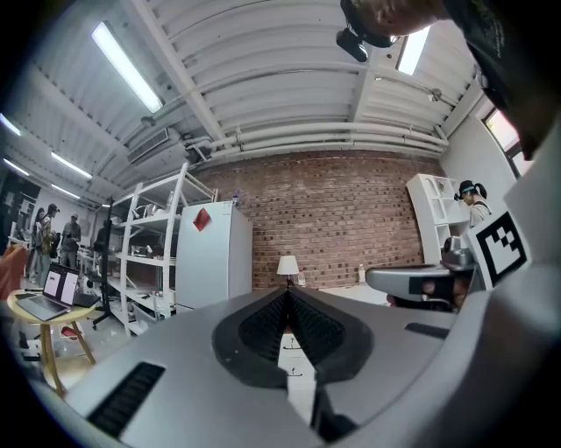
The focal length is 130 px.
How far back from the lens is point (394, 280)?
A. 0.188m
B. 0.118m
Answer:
B
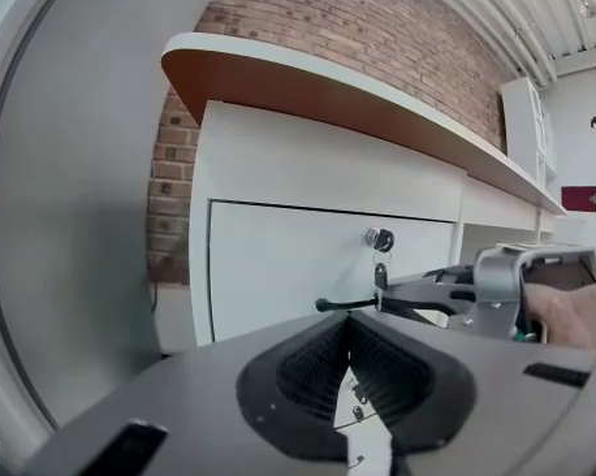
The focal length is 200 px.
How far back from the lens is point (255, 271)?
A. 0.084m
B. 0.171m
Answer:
B
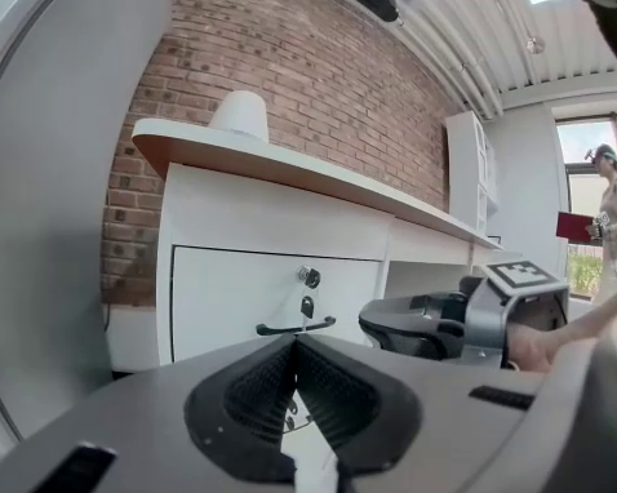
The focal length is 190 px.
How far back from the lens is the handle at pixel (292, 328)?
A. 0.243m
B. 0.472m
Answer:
A
